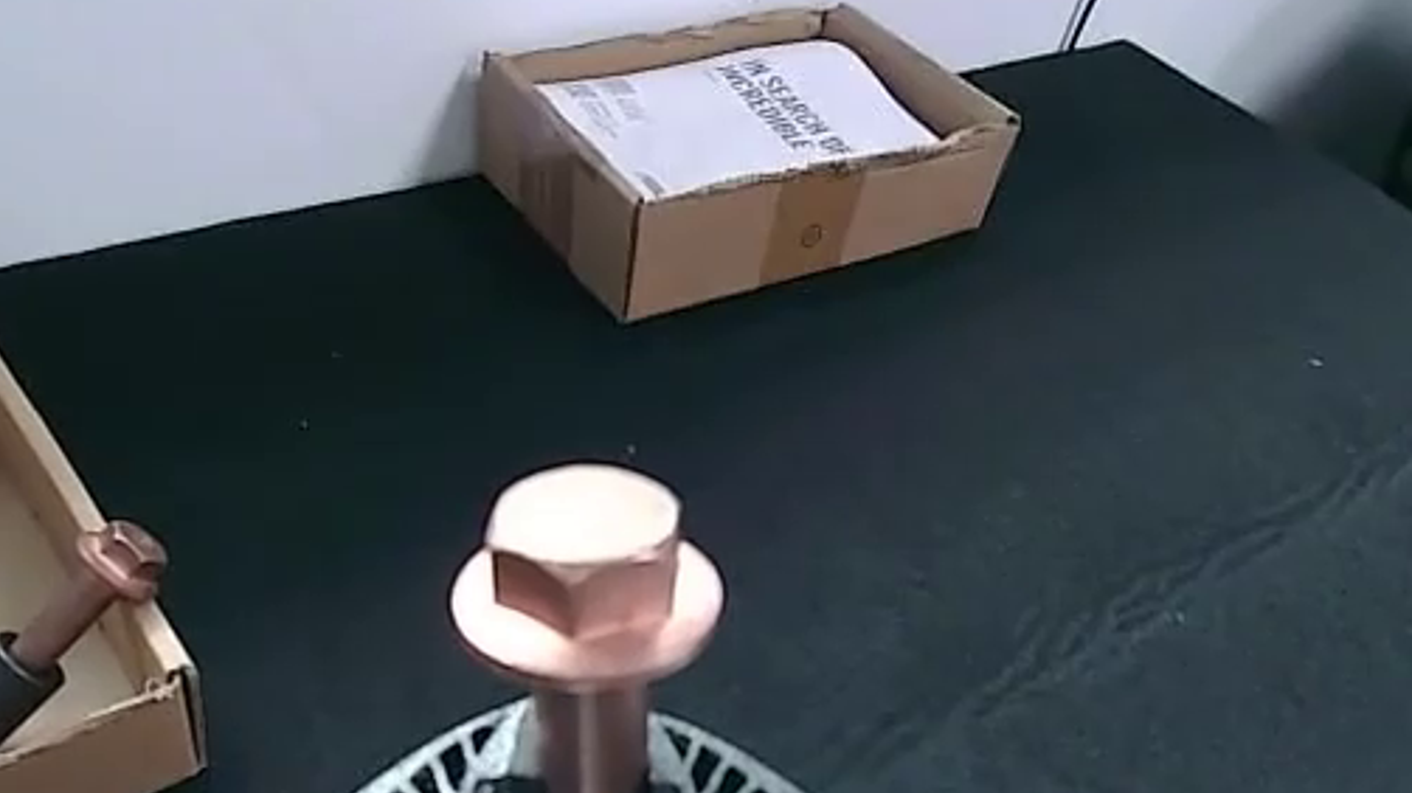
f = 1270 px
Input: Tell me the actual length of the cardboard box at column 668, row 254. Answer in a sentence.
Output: The overall length of the cardboard box at column 668, row 254 works out to 20.4 cm.
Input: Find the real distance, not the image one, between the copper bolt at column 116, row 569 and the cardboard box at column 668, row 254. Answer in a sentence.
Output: The actual distance between the copper bolt at column 116, row 569 and the cardboard box at column 668, row 254 is close to 22.6 cm.
